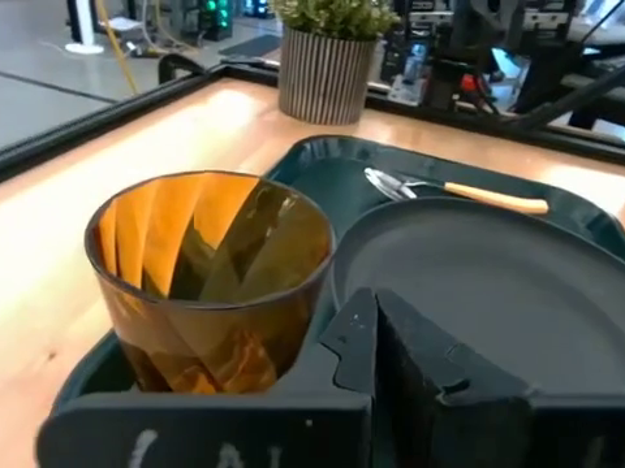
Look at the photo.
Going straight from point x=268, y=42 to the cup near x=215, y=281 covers 5585 mm.
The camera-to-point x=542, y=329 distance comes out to 300 mm.
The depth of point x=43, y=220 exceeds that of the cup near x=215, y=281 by 121 mm.
